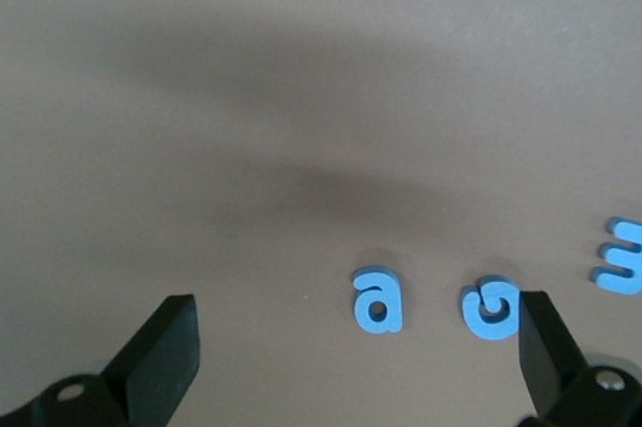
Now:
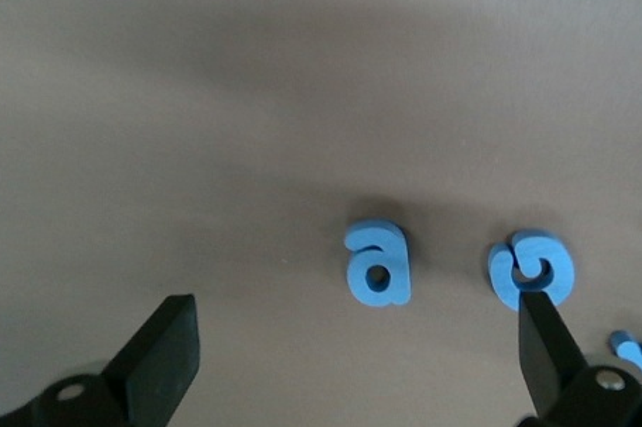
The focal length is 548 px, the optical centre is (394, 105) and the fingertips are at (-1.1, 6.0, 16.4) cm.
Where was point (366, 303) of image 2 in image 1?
[368, 330]
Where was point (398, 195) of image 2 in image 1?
[393, 244]
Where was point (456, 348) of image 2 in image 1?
[437, 367]
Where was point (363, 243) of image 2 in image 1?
[367, 284]
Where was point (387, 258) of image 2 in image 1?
[385, 296]
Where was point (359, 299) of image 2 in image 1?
[362, 327]
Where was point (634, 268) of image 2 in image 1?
[571, 306]
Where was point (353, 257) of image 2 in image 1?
[359, 294]
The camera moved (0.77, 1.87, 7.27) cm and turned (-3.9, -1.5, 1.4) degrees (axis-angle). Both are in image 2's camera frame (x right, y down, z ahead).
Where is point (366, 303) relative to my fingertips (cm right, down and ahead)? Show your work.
In image 1: (368, 330)
Lens distortion: small
With the camera's turn undone = (368, 330) rotated by (3.9, 1.5, -1.4) degrees = (388, 288)
Shift in x = 388 - 366 = 22 px
Pixels from centre = 388 - 394 = -6 px
Depth = (focal length × move right - pixels from centre × move ahead) / shift = (548 × 0.77 - (-6) × 7.27) / 22 = (421.96 - (-43.62)) / 22 = 465.58 / 22 = 21.2 cm
Right of the camera = (x - centre x) × depth / focal length = (366 - 394) × 21.2 / 548 = -1.1 cm
Down from the camera = (y - centre y) × depth / focal length = (303 - 105) × 21.2 / 548 = 7.7 cm
From the fingertips = (right, down, depth) - fingertips = (-1.1, 7.7, 21.2) - (-1.1, 6.0, 16.4) = (0.0, 1.7, 4.8) cm
Would closing now pinch that exact spot? no
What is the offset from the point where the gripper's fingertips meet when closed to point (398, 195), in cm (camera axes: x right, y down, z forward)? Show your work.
In image 1: (393, 244)
Lens distortion: small, but the parallax is too slight for a reliable depth
Depth ≈ 20.9 cm
Right of the camera = (x - centre x) × depth / focal length = (398 - 394) × 20.9 / 548 = 0.2 cm
Down from the camera = (y - centre y) × depth / focal length = (195 - 105) × 20.9 / 548 = 3.4 cm
From the fingertips = (right, down, depth) - fingertips = (0.2, 3.4, 20.9) - (-1.1, 6.0, 16.4) = (1.3, -2.6, 4.5) cm
Would closing now pinch that exact spot? no
